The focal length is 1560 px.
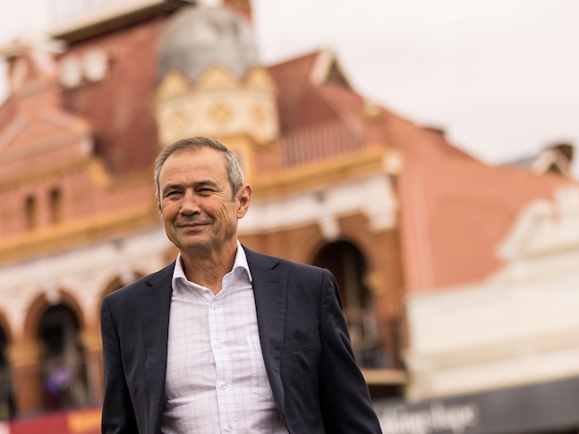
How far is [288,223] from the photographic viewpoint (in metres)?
29.2

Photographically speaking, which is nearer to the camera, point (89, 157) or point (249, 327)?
point (249, 327)

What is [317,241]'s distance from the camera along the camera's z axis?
2870 cm

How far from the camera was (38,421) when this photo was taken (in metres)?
29.3

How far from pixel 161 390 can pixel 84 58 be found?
99.8 feet

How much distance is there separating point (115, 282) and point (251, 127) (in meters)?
4.56

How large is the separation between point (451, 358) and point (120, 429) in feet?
73.4

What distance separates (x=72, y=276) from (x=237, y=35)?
20.2ft

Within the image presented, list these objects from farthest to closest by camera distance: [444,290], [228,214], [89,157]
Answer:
[89,157], [444,290], [228,214]

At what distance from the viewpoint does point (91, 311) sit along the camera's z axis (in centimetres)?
3149

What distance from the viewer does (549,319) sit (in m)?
25.5

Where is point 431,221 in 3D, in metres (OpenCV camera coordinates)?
(2.57, 0.08, 28.21)

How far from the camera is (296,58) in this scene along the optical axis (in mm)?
32474

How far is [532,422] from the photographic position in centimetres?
2385

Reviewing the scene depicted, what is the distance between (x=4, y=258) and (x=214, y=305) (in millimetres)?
29606

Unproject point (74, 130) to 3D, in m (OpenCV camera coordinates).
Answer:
(-4.50, -1.82, 32.56)

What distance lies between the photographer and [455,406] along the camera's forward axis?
25.0 meters

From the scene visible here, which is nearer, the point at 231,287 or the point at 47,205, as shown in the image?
the point at 231,287

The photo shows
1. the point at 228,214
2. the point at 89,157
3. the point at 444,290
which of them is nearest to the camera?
the point at 228,214

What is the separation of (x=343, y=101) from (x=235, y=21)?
2653 mm

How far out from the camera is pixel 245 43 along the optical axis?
1207 inches

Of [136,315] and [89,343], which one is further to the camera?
[89,343]

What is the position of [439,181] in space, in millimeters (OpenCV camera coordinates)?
(2751, -655, 28542)
